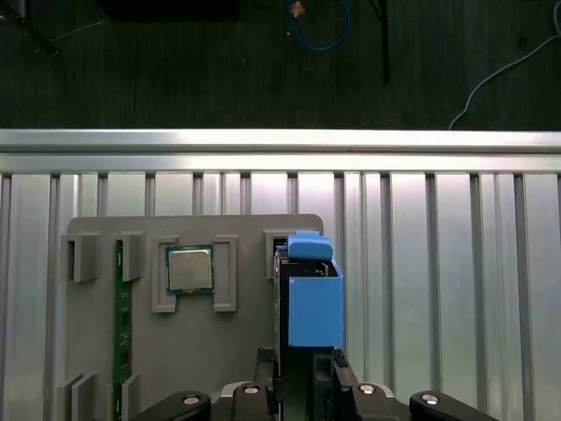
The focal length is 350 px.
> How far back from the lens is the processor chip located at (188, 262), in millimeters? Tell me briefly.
Looking through the camera, the processor chip located at (188, 262) is about 265mm away.
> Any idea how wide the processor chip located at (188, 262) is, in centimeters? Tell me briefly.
The estimated width of the processor chip located at (188, 262) is 3.4cm.
